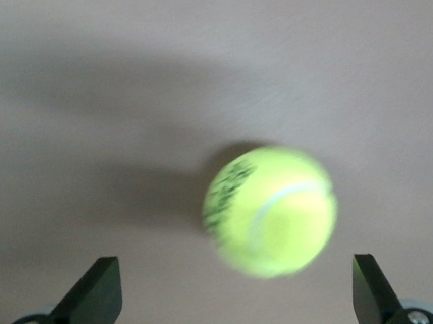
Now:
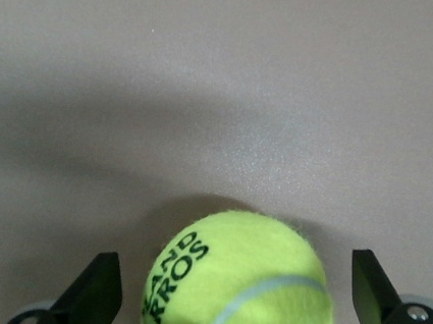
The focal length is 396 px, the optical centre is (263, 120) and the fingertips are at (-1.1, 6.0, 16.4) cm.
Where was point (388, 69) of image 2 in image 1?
[385, 40]
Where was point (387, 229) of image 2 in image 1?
[394, 165]
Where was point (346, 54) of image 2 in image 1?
[349, 28]
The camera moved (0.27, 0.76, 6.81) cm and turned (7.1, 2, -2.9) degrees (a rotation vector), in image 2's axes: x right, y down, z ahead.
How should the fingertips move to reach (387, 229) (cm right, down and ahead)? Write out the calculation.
In image 1: (394, 165)
Lens distortion: small
Corrected for the turn = (394, 165) rotated by (-7.1, -2, 2.9) degrees = (378, 221)
Parallax in x = 378 − 387 = -9 px, too small to triangulate
Depth by eye ≈ 19.3 cm
Right of the camera = (x − centre x) × depth / focal length = (387 − 263) × 19.3 / 396 = 6.0 cm
Down from the camera = (y − centre y) × depth / focal length = (229 − 120) × 19.3 / 396 = 5.3 cm
From the fingertips = (right, down, depth) − fingertips = (6.0, 5.3, 19.3) − (-1.1, 6.0, 16.4) = (7.1, -0.7, 2.9) cm
Between the fingers? no
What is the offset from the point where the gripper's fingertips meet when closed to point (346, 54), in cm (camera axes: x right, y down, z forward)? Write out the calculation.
In image 1: (349, 28)
Lens distortion: small
Corrected for the turn = (349, 28) rotated by (-7.1, -2, 2.9) degrees = (336, 83)
Parallax in y = 83 − 54 = 29 px
Pixels from centre = 83 − 120 = -37 px
Depth = (focal length × move down − pixels from centre × move ahead) / parallax = (396 × 0.76 − (-37) × 6.81) / 29 = (300.96 − (-251.97)) / 29 = 552.93 / 29 = 19.1 cm
Right of the camera = (x − centre x) × depth / focal length = (346 − 263) × 19.1 / 396 = 4.0 cm
Down from the camera = (y − centre y) × depth / focal length = (54 − 120) × 19.1 / 396 = -3.2 cm
From the fingertips = (right, down, depth) − fingertips = (4.0, -3.2, 19.1) − (-1.1, 6.0, 16.4) = (5.1, -9.2, 2.7) cm
Between the fingers? no
